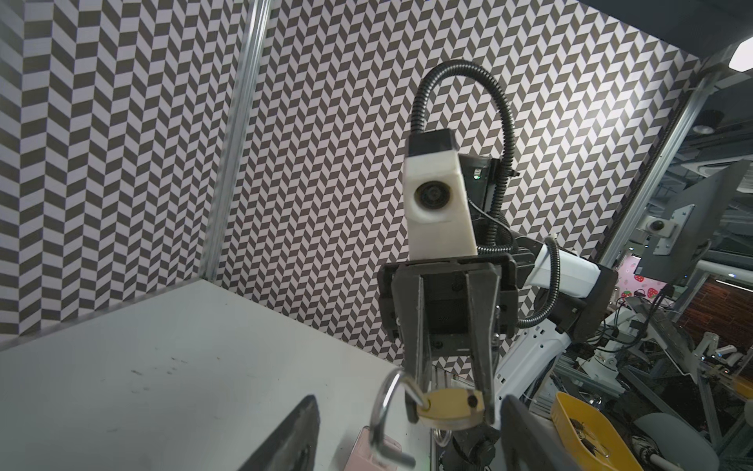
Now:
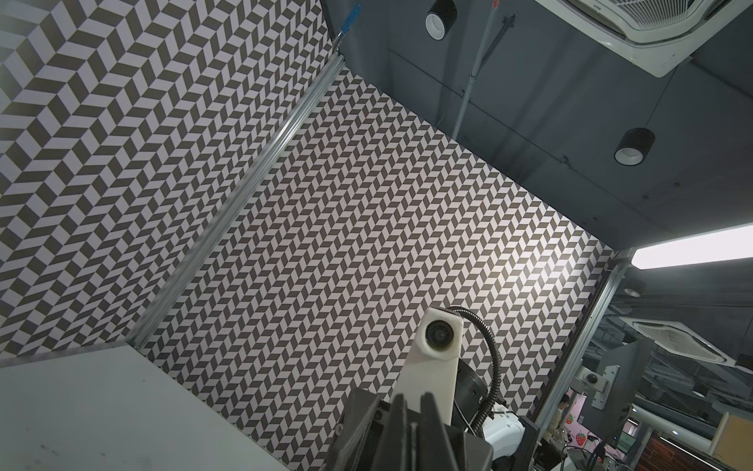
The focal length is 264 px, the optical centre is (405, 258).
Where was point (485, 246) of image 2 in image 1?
[525, 97]
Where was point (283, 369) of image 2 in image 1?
[337, 276]
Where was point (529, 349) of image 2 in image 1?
[582, 210]
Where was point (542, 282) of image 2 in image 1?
[598, 127]
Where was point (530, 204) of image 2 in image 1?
[582, 21]
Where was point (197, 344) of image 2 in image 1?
[257, 268]
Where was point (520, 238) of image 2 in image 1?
[569, 75]
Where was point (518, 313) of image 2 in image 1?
[568, 172]
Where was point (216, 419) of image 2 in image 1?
[292, 323]
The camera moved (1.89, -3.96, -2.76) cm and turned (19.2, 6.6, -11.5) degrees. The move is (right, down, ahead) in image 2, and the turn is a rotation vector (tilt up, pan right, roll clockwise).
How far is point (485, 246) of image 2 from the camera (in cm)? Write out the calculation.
Match in image 1: (525, 97)
Lens distortion: small, but non-square pixels can throw off triangulation
Estimated depth ≈ 77.2 cm
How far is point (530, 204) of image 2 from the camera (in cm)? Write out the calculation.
Match in image 1: (582, 21)
Lens distortion: small, but non-square pixels can throw off triangulation
Estimated depth ≈ 79.2 cm
